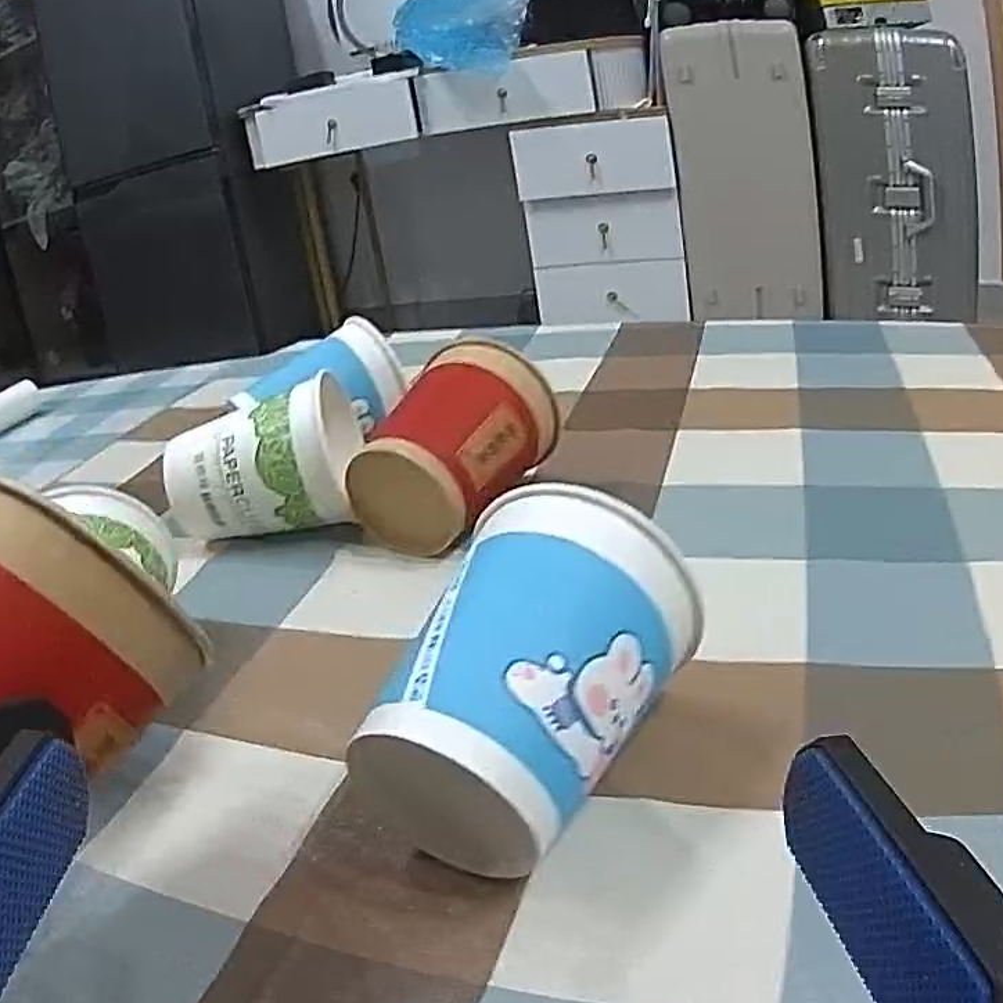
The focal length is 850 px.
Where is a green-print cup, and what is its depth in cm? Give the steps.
Position in the image: (261, 468)
Opposite edges: (238, 408), (292, 531)
Apparent span = √((292 - 238)² + (531 - 408)²) = 134 px
True span ≈ 6.1 cm
Distance = focal length × true span / apparent span = 850 × 6.1 / 134 = 38.7 cm
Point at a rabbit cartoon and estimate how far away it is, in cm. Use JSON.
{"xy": [592, 705], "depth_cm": 19.1}
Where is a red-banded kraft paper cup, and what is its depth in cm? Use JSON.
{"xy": [31, 606], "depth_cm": 17.6}
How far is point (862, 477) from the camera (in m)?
0.351
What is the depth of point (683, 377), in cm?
50.3
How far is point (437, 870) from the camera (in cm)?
20.6
